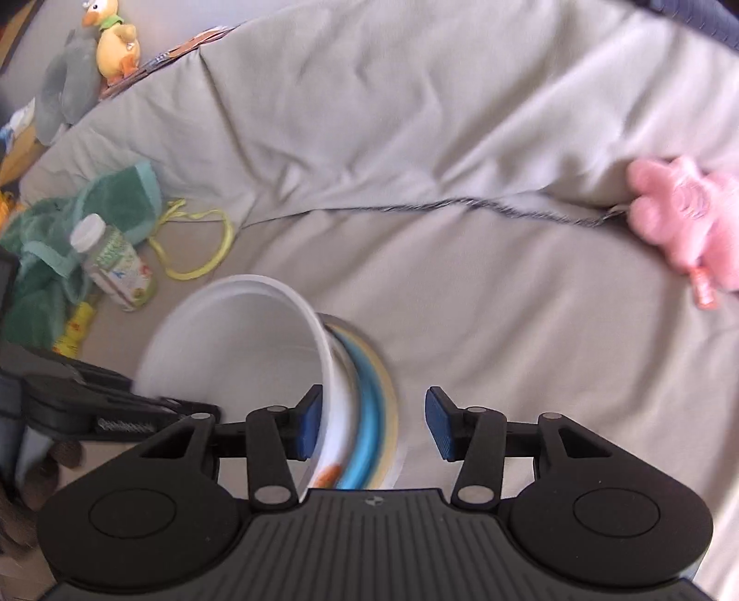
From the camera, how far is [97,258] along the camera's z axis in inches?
13.67

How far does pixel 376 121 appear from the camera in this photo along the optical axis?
0.374 meters

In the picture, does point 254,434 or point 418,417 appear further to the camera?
point 418,417

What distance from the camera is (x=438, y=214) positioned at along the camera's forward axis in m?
0.391

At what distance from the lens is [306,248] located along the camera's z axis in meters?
0.414

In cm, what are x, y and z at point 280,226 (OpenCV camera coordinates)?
(-13.3, -12.1, 46.3)

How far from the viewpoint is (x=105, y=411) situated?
0.130m

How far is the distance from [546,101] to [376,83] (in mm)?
191

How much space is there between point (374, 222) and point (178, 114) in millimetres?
375

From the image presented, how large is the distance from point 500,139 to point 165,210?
597mm

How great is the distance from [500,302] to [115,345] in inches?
20.65

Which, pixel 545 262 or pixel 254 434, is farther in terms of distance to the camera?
pixel 545 262

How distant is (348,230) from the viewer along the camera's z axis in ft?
1.358

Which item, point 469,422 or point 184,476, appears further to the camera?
point 469,422

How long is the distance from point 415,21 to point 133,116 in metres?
0.509

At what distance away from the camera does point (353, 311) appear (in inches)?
13.30

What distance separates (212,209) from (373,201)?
0.312m

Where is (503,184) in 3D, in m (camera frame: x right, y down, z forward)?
(0.154, -0.153, 0.374)

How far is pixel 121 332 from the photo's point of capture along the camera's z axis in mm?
424

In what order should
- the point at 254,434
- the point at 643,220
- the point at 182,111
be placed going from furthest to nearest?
1. the point at 182,111
2. the point at 643,220
3. the point at 254,434

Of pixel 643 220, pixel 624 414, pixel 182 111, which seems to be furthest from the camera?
pixel 182 111

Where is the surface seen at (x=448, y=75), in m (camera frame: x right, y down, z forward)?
(0.079, -0.256, 0.305)

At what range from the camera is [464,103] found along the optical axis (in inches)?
12.79
